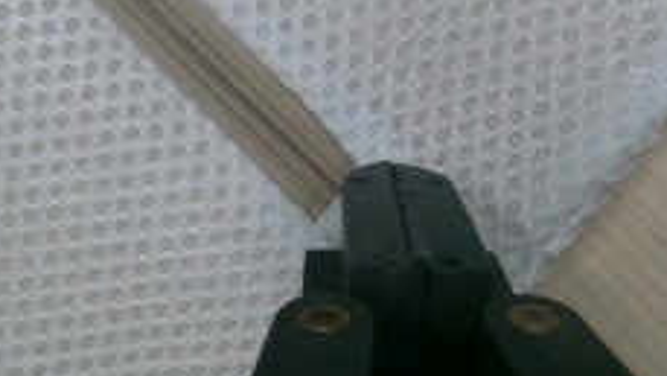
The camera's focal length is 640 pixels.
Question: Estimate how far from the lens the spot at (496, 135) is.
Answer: 11.0 centimeters

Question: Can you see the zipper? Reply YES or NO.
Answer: YES

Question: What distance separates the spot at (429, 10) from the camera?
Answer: 11.4 centimeters

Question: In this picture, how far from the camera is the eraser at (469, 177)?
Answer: I don't see any eraser in this image.

